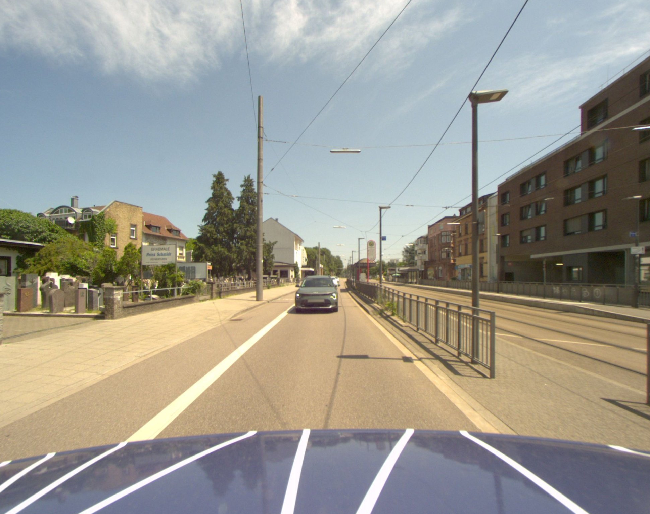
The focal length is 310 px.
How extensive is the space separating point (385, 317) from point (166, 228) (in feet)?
170

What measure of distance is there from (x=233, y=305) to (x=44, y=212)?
1943 inches

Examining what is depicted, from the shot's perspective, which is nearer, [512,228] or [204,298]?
[204,298]

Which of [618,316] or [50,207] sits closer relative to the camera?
[618,316]

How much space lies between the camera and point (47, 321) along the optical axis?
9.28 metres

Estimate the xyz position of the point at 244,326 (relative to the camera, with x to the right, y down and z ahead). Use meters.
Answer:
(-2.79, 2.38, 10.17)

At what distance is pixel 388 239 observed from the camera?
14.7 meters

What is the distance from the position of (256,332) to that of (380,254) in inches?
305

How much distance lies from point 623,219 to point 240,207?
130ft

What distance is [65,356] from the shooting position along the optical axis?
18.9 ft

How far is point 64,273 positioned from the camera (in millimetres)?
15582

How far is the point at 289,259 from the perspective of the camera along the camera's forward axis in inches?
2517

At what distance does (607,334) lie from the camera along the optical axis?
950cm

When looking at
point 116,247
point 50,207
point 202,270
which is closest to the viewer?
point 202,270

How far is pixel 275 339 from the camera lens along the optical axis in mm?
7873

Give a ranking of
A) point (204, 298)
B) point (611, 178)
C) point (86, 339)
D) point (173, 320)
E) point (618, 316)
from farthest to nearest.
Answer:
point (611, 178)
point (204, 298)
point (618, 316)
point (173, 320)
point (86, 339)

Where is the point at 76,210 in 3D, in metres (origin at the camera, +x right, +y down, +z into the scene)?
(-34.77, -6.39, 41.16)

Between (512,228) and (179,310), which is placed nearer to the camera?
(179,310)

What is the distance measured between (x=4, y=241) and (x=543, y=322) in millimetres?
26364

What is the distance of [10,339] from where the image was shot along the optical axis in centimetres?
688

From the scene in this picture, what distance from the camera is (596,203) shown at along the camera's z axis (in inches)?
1120

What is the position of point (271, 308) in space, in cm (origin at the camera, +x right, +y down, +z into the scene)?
(-282, 269, 1552)

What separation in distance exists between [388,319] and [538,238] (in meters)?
34.3
